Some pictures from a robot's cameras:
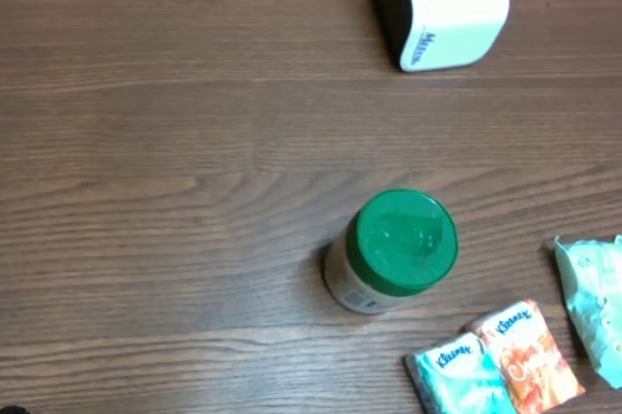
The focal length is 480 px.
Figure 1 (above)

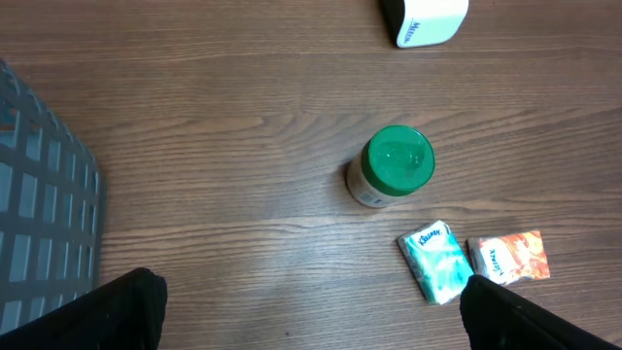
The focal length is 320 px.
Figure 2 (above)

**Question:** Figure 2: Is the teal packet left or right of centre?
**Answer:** right

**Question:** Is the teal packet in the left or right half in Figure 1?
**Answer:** right

